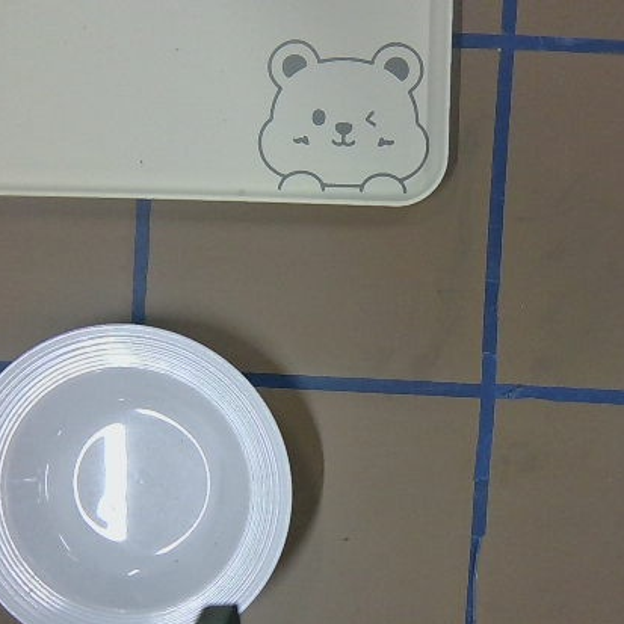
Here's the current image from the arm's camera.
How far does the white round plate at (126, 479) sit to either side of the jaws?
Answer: 20.2 cm to the left.
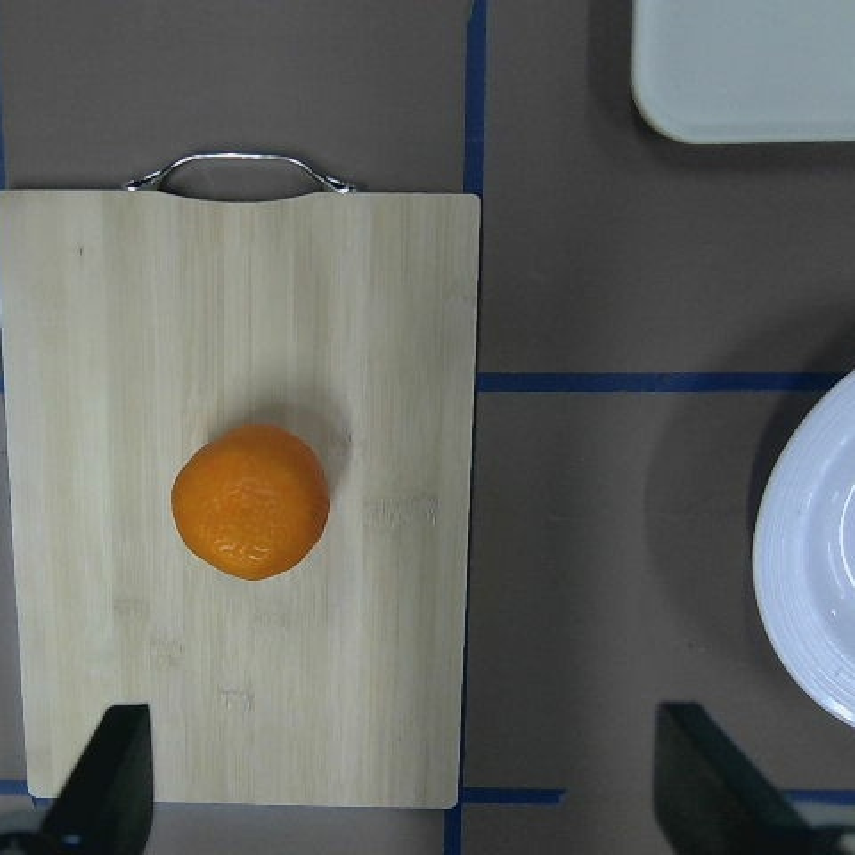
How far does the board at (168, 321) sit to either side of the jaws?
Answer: 9.8 cm to the left.
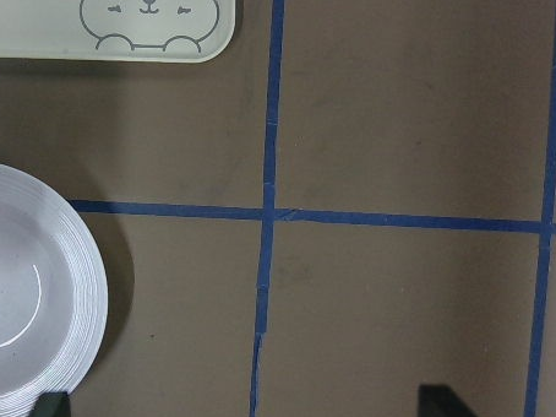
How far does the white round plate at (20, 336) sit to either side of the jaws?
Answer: 16.5 cm to the left.
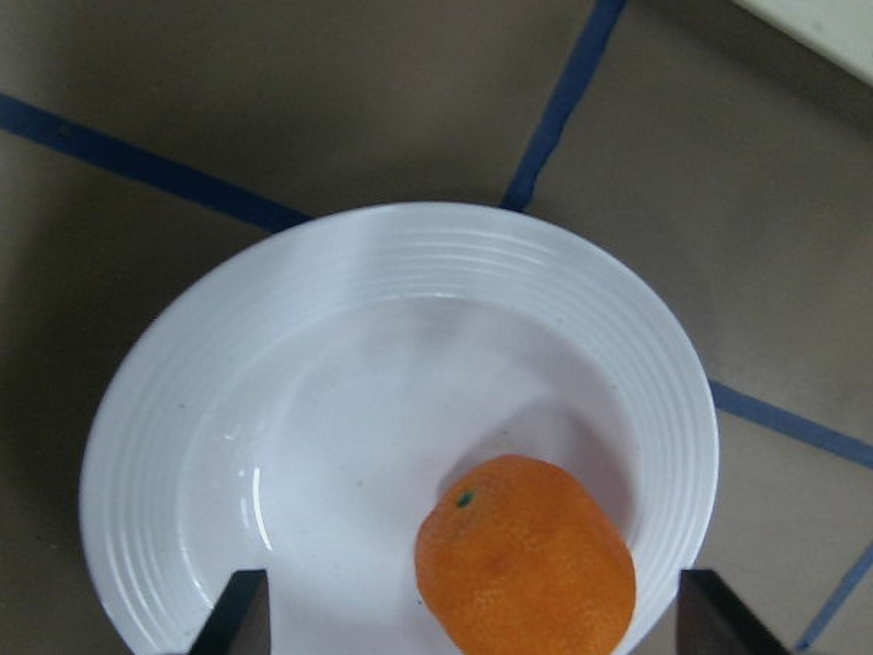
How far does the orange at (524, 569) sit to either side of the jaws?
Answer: 2.1 cm to the right.
